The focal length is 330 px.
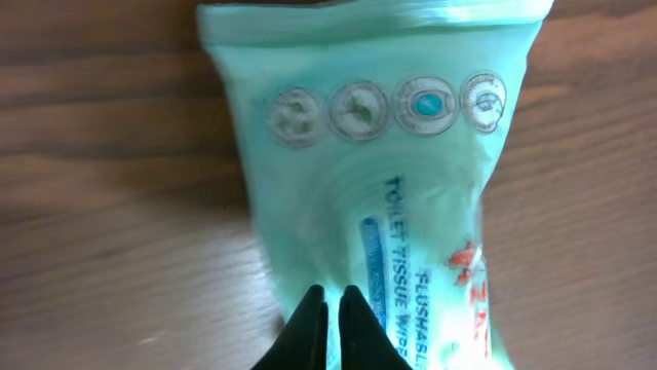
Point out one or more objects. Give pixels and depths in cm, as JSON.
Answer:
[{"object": "pack", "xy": [380, 154], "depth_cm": 7.8}]

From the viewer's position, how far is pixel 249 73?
0.264 feet

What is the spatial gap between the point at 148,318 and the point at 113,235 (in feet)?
0.104

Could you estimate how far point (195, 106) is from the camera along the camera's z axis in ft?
0.314

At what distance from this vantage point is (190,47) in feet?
0.299

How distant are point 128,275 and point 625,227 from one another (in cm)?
18.1

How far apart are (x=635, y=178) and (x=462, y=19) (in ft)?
0.315

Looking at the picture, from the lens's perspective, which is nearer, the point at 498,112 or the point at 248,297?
the point at 498,112

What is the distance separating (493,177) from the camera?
0.372 feet

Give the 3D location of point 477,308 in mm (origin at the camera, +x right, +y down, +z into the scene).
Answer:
(38, 32, 87)

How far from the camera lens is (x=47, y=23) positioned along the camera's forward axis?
85mm

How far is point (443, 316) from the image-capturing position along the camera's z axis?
8.6 cm

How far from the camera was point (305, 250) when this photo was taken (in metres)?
0.088

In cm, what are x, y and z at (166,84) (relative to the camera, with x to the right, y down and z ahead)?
(-4.6, -2.8, 9.3)

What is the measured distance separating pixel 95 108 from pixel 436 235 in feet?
0.322

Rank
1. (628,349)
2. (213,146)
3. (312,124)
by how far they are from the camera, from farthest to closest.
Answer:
1. (628,349)
2. (213,146)
3. (312,124)

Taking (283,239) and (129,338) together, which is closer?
(283,239)

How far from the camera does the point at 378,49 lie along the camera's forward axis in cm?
7.9
